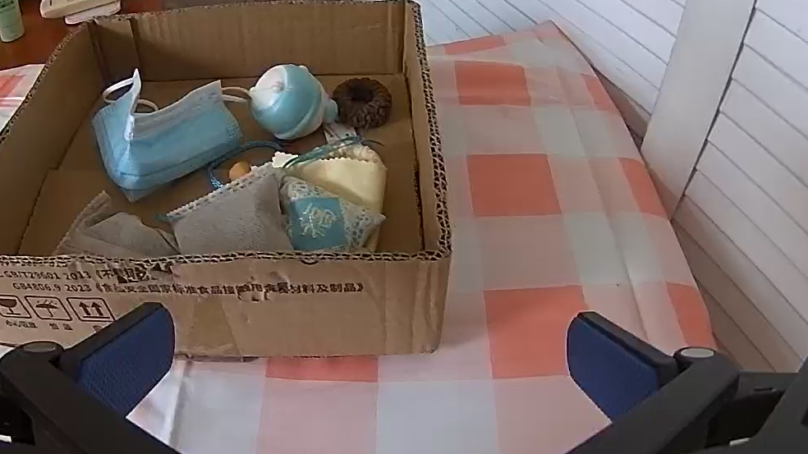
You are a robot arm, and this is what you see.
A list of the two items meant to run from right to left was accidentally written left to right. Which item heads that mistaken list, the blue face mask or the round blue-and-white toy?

the blue face mask

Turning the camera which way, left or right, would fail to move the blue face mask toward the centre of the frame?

right

